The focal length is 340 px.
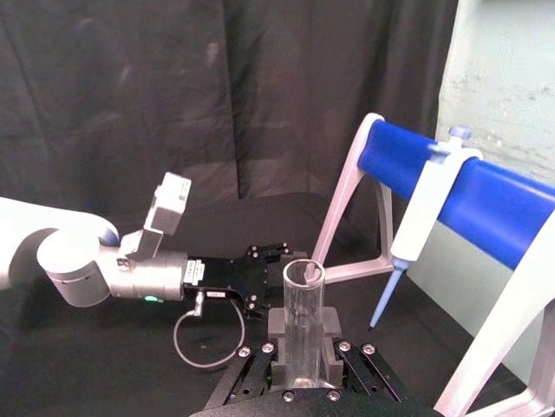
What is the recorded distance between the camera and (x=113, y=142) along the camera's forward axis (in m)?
0.70

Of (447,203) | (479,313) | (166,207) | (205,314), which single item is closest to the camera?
(166,207)

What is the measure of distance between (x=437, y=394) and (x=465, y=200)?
244mm

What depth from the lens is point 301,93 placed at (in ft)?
2.55

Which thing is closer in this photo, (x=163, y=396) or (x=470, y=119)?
(x=163, y=396)

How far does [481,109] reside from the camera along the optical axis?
721mm

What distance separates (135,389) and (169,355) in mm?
54

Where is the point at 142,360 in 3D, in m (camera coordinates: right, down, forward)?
(-0.169, 0.191, 0.427)

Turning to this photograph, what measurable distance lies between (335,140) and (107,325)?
2.068 ft

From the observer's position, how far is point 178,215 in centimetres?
29.4

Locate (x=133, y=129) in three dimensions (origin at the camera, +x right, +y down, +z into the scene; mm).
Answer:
(-293, -163, 699)

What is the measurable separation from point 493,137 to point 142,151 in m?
0.74

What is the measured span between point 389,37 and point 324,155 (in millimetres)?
297

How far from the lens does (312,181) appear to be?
2.956 feet

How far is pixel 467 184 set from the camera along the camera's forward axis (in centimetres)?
31.9

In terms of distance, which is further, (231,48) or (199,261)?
(231,48)

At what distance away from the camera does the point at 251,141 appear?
0.80 metres

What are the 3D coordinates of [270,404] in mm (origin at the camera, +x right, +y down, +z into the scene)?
(-2, 57, 98)

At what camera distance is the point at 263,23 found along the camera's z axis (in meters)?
0.69

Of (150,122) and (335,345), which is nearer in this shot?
(335,345)

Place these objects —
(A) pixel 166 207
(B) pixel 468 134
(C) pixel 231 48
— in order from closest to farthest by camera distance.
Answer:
(A) pixel 166 207 → (B) pixel 468 134 → (C) pixel 231 48

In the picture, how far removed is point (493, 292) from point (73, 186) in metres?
0.96

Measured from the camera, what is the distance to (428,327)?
491mm
